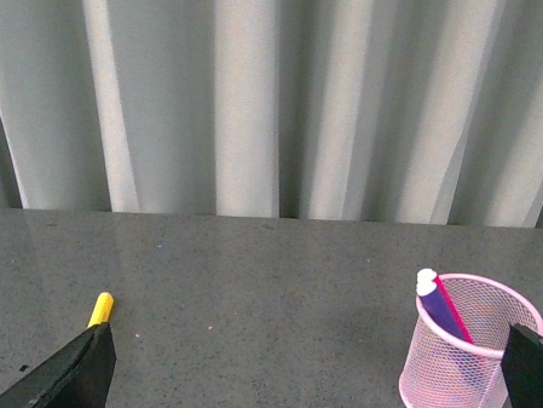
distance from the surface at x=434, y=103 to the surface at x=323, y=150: 14.5 cm.
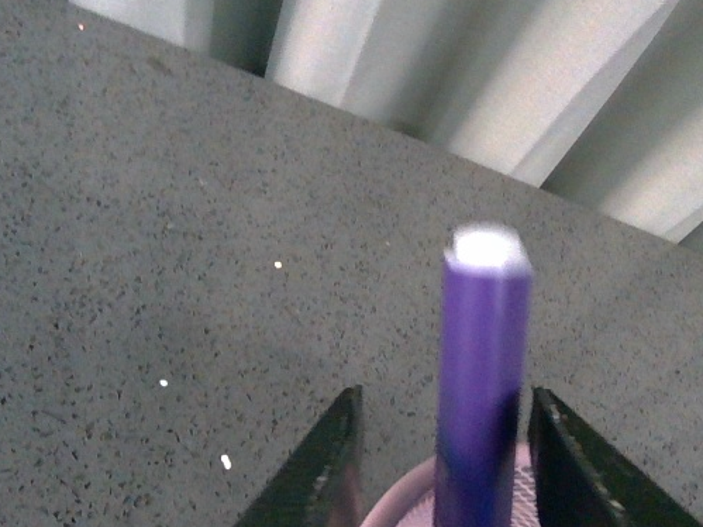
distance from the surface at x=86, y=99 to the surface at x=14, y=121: 3.6 cm.
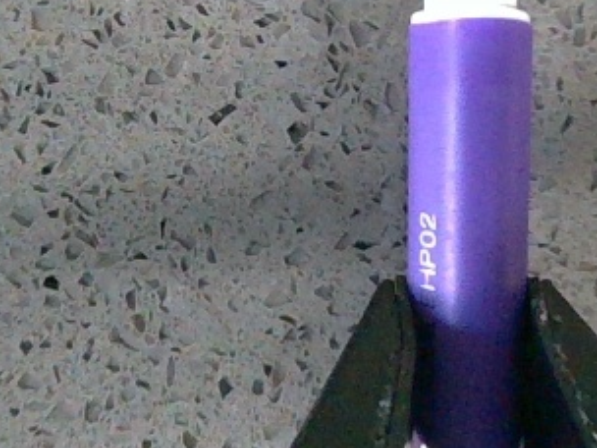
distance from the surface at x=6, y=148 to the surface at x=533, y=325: 7.6 cm.
